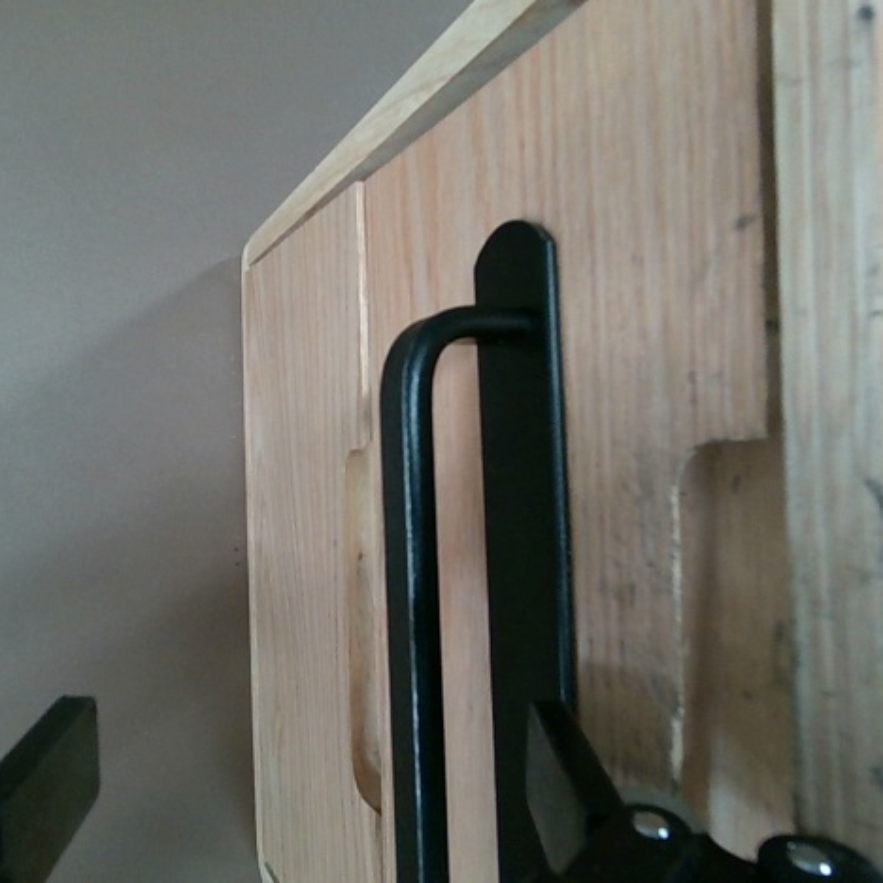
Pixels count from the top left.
Prompt: What vertical correction in the tool frame aligns the tool tip with the top drawer at (640, 297) in inches? Round it.
Response: Up 3 inches

Prompt: Do I correct left or right to get aligned with the top drawer at (640, 297)?
Response: Right

